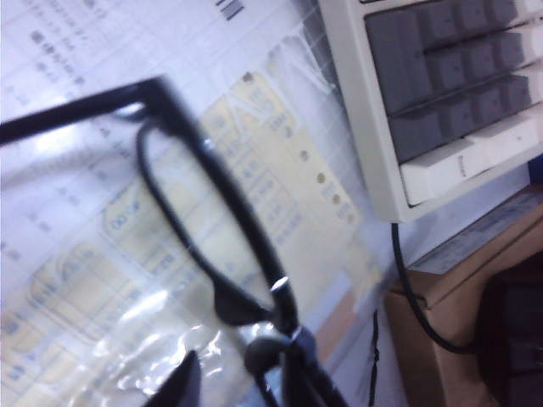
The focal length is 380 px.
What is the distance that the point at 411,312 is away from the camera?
0.186 meters

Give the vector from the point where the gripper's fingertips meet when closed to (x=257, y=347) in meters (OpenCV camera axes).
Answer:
(0.002, 0.016, 0.046)

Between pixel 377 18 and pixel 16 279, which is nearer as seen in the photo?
pixel 16 279

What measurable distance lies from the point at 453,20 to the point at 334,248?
0.339 ft

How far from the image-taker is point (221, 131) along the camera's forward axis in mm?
137

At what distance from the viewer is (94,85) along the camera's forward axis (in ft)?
0.375

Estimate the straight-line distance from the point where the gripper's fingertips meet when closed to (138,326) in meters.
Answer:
0.044

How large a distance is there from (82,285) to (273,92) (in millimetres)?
94

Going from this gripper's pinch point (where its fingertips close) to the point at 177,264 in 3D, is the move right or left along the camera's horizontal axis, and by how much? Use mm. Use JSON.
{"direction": "left", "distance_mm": 24}

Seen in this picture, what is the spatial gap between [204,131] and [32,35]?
5.5cm

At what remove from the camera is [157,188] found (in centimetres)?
12.5

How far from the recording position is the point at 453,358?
19.1 centimetres

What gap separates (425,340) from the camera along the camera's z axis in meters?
0.186

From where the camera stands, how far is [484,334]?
0.636 feet

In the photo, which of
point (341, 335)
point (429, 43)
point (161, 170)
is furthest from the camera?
point (341, 335)

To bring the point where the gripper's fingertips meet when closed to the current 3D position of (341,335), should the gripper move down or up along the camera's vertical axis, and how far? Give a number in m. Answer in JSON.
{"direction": "down", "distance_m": 0.024}

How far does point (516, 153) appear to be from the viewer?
173 millimetres

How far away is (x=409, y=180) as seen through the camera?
0.154 meters

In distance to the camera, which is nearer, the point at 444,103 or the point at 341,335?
the point at 444,103

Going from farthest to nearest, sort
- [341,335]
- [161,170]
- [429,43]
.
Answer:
[341,335] > [429,43] > [161,170]

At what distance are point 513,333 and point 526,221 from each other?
0.258ft

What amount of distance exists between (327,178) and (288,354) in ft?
0.292

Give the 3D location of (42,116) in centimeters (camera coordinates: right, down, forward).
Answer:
(-6.4, -2.4, 10.7)

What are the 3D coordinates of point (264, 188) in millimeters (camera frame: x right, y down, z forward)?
(-5, -5, 148)

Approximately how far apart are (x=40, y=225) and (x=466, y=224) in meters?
0.225

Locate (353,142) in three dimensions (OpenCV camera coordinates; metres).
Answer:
(0.035, -0.027, 0.175)

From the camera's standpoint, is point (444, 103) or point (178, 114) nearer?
point (178, 114)
